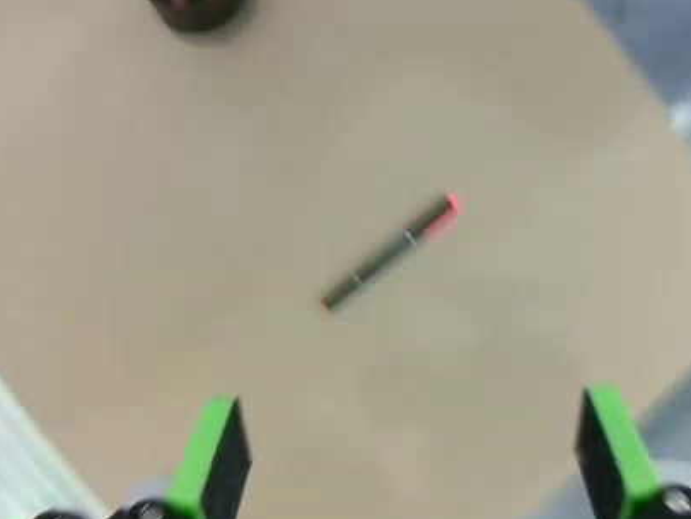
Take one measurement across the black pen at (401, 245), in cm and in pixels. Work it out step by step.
Physical size ~ 13.4 cm
Edges: (325, 308), (458, 199)
Apparent size = sqrt((458 - 325)**2 + (308 - 199)**2) = 172 px
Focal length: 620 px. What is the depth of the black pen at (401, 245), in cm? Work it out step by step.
Depth = focal length * physical size / apparent size = 620 * 13.4 / 172 = 48.3 cm
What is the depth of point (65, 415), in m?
0.456
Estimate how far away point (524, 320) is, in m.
0.498
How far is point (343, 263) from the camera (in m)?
0.481
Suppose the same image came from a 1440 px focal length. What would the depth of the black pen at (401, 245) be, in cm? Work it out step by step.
Depth = focal length * physical size / apparent size = 1440 * 13.4 / 172 = 112.2 cm
